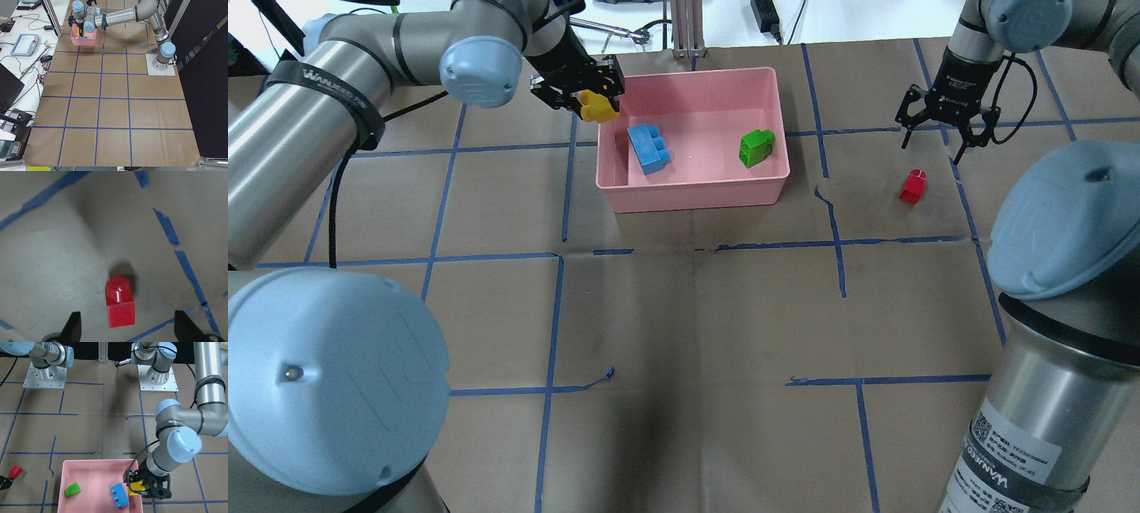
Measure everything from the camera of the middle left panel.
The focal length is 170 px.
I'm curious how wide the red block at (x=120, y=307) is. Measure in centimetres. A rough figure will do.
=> roughly 3 cm
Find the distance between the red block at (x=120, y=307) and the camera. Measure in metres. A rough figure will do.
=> roughly 0.18 m
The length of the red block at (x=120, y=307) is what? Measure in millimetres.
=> roughly 60 mm
